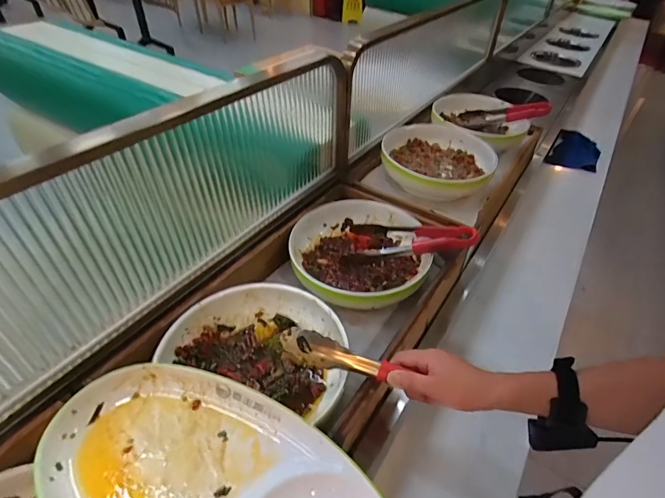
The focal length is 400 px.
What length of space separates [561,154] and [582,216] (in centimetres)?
24.5

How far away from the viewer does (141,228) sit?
0.989 meters

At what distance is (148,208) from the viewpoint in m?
0.983

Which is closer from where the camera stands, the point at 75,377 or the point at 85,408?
the point at 85,408

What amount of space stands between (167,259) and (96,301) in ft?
0.671

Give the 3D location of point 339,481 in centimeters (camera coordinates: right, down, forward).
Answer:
(0.8, 22.8, 39.3)

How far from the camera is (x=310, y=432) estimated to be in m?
0.429

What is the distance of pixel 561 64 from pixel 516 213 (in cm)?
103.0

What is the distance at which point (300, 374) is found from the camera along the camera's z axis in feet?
1.818

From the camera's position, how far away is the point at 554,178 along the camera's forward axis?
4.437ft

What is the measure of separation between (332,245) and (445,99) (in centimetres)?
58.7

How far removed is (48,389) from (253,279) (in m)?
0.298

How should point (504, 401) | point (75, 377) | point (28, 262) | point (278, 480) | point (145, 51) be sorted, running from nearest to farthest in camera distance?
1. point (278, 480)
2. point (504, 401)
3. point (75, 377)
4. point (28, 262)
5. point (145, 51)

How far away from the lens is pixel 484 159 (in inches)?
34.35

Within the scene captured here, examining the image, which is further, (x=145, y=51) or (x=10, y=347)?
(x=145, y=51)

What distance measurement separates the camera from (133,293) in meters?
1.017

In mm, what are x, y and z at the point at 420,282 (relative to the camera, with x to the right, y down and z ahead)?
(144, 54, 634)

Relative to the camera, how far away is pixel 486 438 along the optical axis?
64.7 centimetres

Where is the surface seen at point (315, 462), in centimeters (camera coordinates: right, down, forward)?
(-1.6, 21.7, 40.8)

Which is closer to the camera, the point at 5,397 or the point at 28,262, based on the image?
the point at 5,397

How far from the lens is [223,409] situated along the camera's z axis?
458 mm

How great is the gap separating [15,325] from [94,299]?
16.0 cm

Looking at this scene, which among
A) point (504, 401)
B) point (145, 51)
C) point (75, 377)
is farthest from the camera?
point (145, 51)
